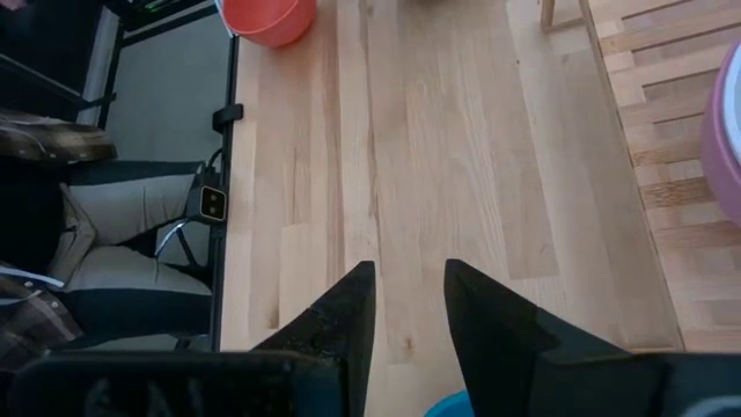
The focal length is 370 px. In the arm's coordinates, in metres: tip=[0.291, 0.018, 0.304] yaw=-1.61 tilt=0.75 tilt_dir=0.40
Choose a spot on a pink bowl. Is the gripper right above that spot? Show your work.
Pink bowl: at (721, 168)
Going straight down, the gripper lands at: (493, 313)
Error right in the image ≈ 0.119 m
Error up in the image ≈ 0.052 m
Image right, in the arm's axes = (cos(yaw), sin(yaw)) = (cos(-1.61), sin(-1.61)) = (-0.039, -0.999)
Image up, in the arm's axes = (-sin(yaw), cos(yaw)) = (0.999, -0.039)
Move = error right × image right + error up × image up = 0.119 × (-0.039, -0.999) + 0.052 × (0.999, -0.039) = (0.047, -0.121) m
Goal = tip + move = (0.291, 0.018) + (0.047, -0.121) = (0.338, -0.103) m
Distance to move = √(0.047² + (-0.121)²) = 0.130 m
Lined up (within 0.02 m)? 0.130 ≥ 0.02, so no
